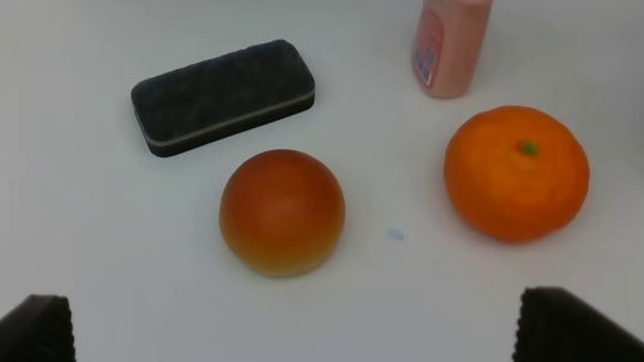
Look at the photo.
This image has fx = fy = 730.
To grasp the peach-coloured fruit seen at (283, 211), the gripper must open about 60 millimeters.
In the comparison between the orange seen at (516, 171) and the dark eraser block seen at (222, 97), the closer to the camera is the orange.
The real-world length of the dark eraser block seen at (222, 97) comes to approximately 104 millimeters.
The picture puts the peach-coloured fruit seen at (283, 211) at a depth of 338 millimeters.
